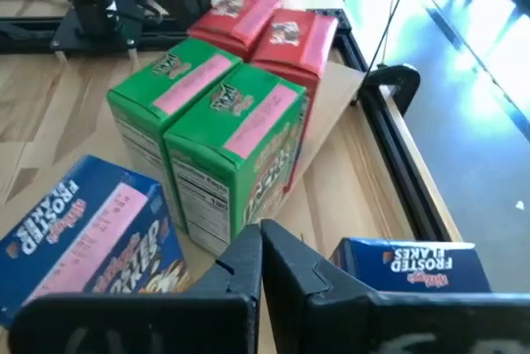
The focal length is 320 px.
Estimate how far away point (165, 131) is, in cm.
16.2
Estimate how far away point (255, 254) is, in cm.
7.7
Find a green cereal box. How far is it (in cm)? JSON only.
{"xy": [232, 139], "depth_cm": 15.0}
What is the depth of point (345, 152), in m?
0.37
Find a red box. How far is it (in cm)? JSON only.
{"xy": [230, 28], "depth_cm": 20.4}
